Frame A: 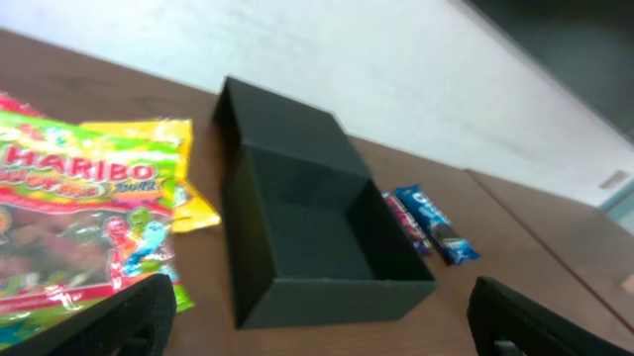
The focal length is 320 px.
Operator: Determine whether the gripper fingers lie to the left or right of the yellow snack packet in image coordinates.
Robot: Right
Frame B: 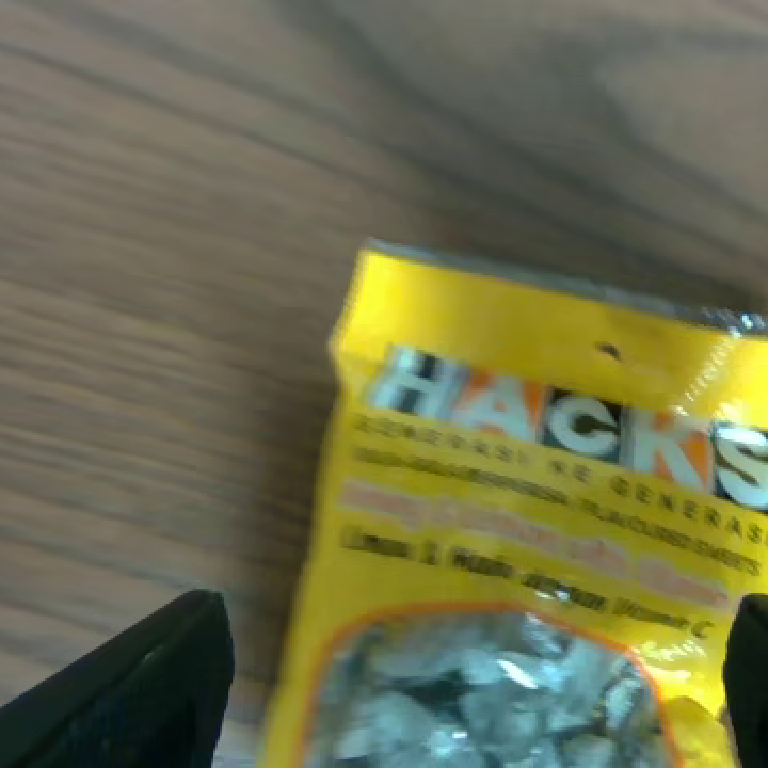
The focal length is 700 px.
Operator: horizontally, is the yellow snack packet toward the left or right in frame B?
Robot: Right
